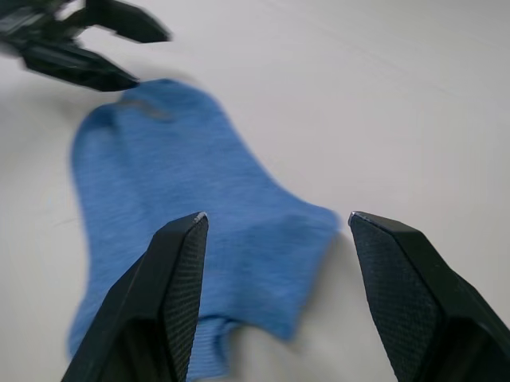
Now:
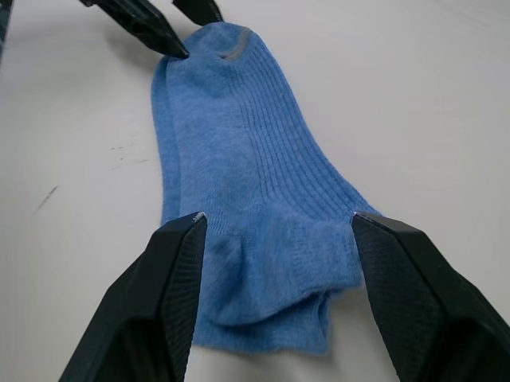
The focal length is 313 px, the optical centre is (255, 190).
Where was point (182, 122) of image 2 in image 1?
[96, 183]
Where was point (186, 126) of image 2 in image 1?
[100, 187]
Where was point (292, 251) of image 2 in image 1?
hidden
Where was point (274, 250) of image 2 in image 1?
hidden
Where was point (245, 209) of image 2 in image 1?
hidden
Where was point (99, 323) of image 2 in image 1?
on the gripper
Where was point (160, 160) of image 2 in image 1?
[79, 222]
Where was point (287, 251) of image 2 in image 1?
hidden
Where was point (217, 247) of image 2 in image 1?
hidden
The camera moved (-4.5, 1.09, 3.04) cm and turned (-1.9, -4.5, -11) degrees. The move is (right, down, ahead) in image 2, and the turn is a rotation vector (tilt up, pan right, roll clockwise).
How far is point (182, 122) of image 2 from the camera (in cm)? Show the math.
In image 1: (96, 183)
Lens distortion: small
Corrected for the turn = (96, 183) rotated by (1.9, 4.5, 11) degrees = (130, 146)
Parallax in x = 130 − 182 = -52 px
Pixels from centre = 130 − 255 = -125 px
Depth = (focal length × move right − pixels from centre × move ahead) ÷ parallax = (313 × (-4.5) − (-125) × 3.04) ÷ (-52) = (-1408.5 − (-380)) ÷ (-52) = -1028.5 ÷ (-52) = 19.8 cm
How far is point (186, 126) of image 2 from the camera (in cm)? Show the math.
In image 1: (100, 187)
Lens distortion: small
Corrected for the turn = (100, 187) rotated by (1.9, 4.5, 11) degrees = (133, 151)
Parallax in x = 133 − 186 = -53 px
Pixels from centre = 133 − 255 = -122 px
Depth = (focal length × move right − pixels from centre × move ahead) ÷ parallax = (313 × (-4.5) − (-122) × 3.04) ÷ (-53) = (-1408.5 − (-370.88)) ÷ (-53) = -1037.62 ÷ (-53) = 19.6 cm
